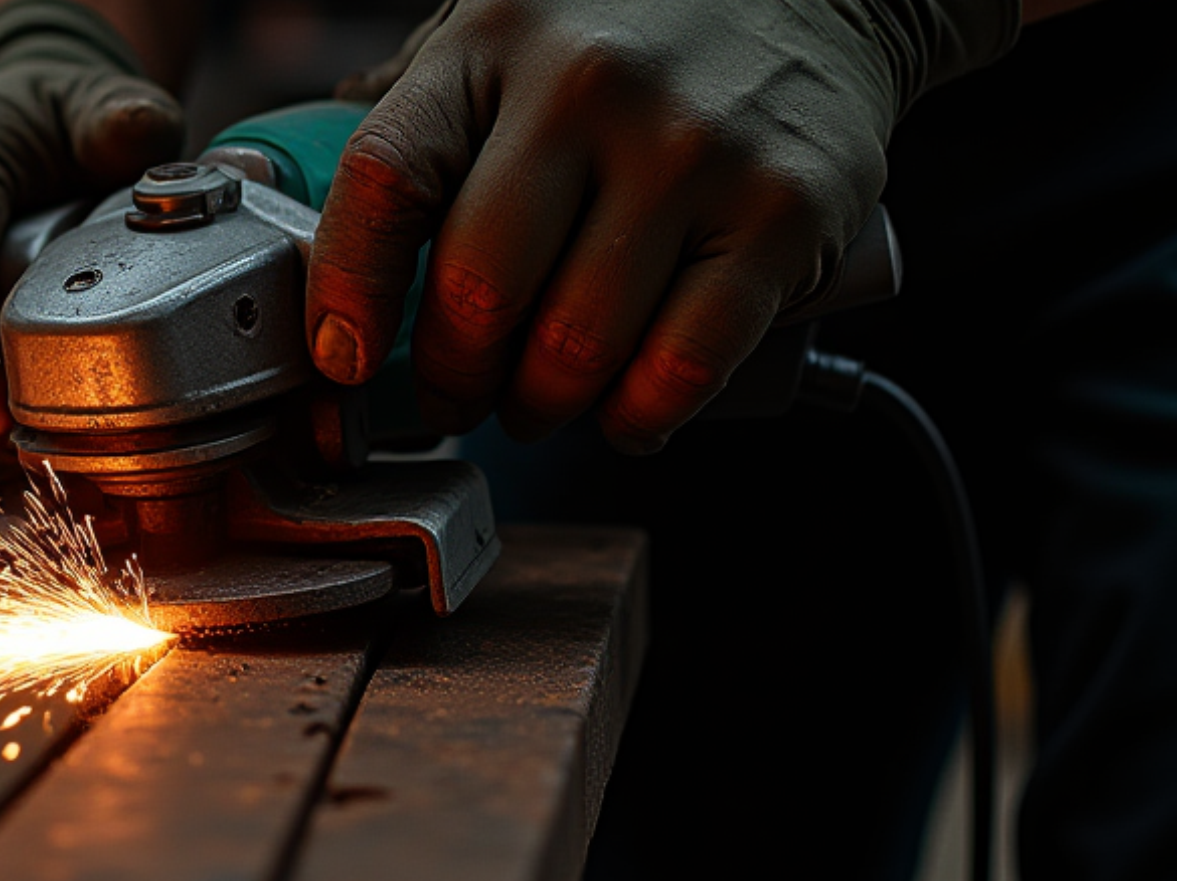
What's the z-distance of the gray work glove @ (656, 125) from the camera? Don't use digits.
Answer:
Eighty-eight centimetres.
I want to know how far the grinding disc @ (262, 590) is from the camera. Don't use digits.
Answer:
Ninety centimetres.
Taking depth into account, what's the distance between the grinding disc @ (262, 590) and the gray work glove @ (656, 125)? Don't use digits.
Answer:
Seventeen centimetres.
